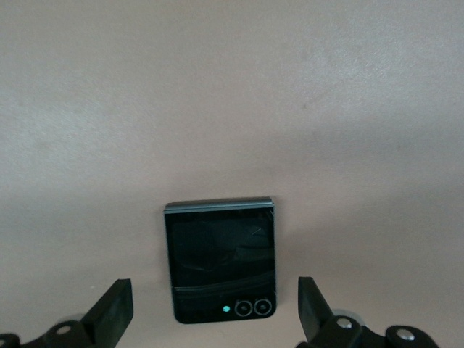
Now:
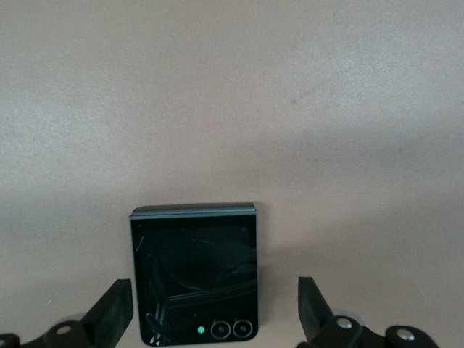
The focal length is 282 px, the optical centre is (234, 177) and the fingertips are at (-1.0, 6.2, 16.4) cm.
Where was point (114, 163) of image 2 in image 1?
[147, 164]
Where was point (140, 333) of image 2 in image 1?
[173, 313]
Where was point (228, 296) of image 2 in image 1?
[249, 279]
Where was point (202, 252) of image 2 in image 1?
[226, 241]
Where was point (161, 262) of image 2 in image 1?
[191, 250]
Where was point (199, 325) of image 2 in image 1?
[224, 305]
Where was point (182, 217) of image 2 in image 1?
[208, 210]
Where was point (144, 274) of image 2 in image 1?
[176, 261]
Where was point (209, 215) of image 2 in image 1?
[232, 208]
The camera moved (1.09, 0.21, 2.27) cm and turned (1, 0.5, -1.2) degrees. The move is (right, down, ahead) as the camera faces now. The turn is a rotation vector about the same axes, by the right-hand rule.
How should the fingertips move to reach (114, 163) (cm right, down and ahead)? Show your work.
In image 1: (147, 164)
Lens distortion: small
Corrected for the turn = (147, 164) rotated by (-1, -0.5, 1.2) degrees = (145, 167)
Parallax in x = 145 - 114 = 31 px
Pixels from centre = 145 - 234 = -89 px
Depth = (focal length · move right - pixels from centre · move ahead) / parallax = (282 · 1.09 - (-89) · 2.27) / 31 = (307.38 - (-202.03)) / 31 = 509.41 / 31 = 16.4 cm
Right of the camera = (x - centre x) · depth / focal length = (114 - 234) · 16.4 / 282 = -7.0 cm
Down from the camera = (y - centre y) · depth / focal length = (163 - 177) · 16.4 / 282 = -0.8 cm
From the fingertips = (right, down, depth) - fingertips = (-7.0, -0.8, 16.4) - (-1.0, 6.2, 16.4) = (-6.0, -7.0, 0.0) cm
Between the fingers? no
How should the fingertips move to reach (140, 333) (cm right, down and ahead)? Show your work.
In image 1: (173, 313)
Lens distortion: small
Corrected for the turn = (173, 313) rotated by (-1, -0.5, 1.2) degrees = (167, 318)
Parallax in x = 167 - 140 = 27 px
Pixels from centre = 167 - 234 = -67 px
Depth = (focal length · move right - pixels from centre · move ahead) / parallax = (282 · 1.09 - (-67) · 2.27) / 27 = (307.38 - (-152.09)) / 27 = 459.47 / 27 = 17.0 cm
Right of the camera ≈ -5.7 cm
Down from the camera ≈ 9.6 cm
From the fingertips = (right, down, depth) - fingertips = (-5.7, 9.6, 17.0) - (-1.0, 6.2, 16.4) = (-4.7, 3.4, 0.6) cm
Between the fingers? no
